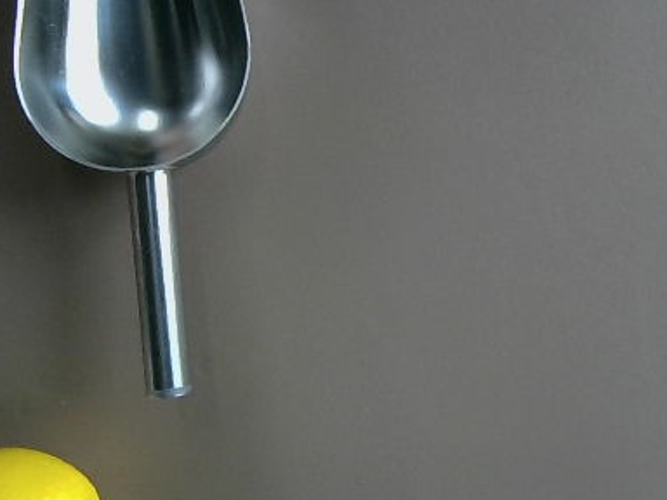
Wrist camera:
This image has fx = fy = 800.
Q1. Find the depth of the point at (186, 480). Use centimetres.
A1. around 40.6 cm

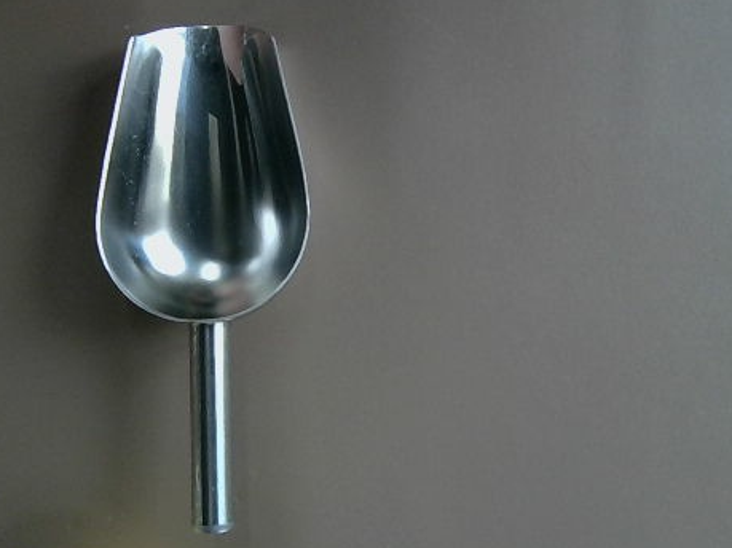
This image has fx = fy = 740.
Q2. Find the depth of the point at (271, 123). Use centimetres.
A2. around 35.0 cm

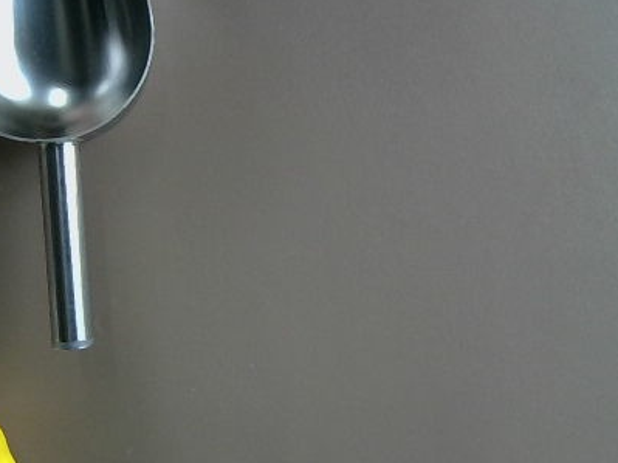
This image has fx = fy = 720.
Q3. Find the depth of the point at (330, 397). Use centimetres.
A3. around 39.6 cm

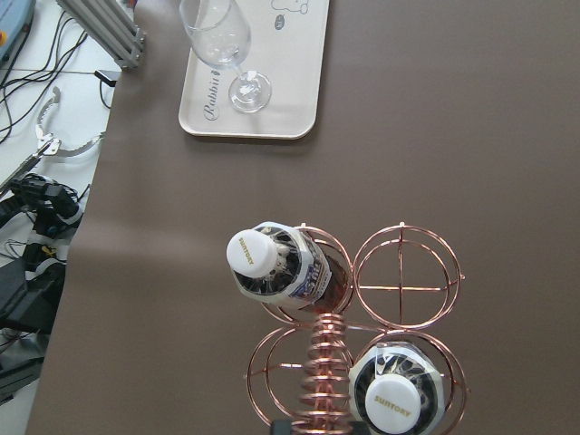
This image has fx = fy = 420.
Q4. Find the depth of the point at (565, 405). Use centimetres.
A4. around 48.7 cm

